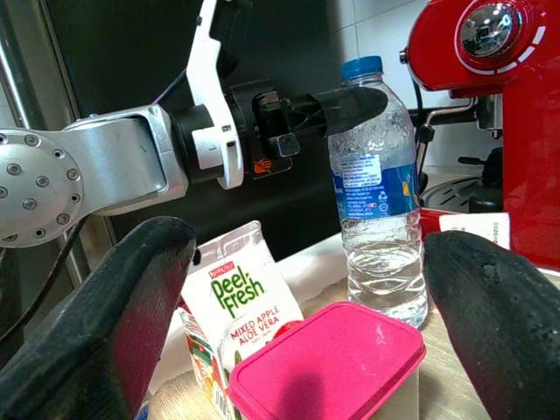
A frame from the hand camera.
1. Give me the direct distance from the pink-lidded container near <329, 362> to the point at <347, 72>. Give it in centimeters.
approx. 19 cm
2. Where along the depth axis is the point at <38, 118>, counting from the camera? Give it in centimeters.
approx. 42 cm
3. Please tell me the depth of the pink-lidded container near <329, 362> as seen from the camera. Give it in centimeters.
approx. 18 cm
